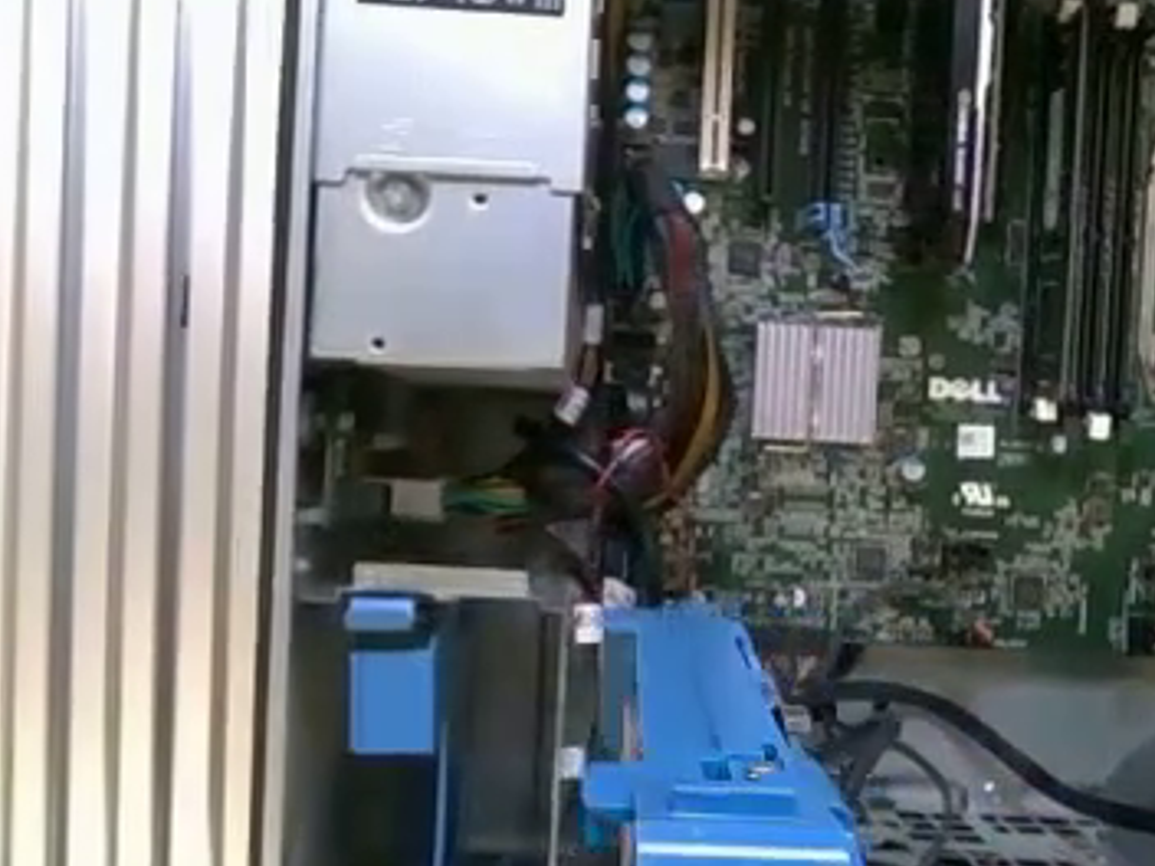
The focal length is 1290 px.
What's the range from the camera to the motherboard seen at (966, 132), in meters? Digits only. 0.388
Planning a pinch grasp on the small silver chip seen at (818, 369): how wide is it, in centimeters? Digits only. 4.4
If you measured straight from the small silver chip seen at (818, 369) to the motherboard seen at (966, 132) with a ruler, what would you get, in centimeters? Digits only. 10.0
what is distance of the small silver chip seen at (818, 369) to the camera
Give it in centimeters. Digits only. 45.5
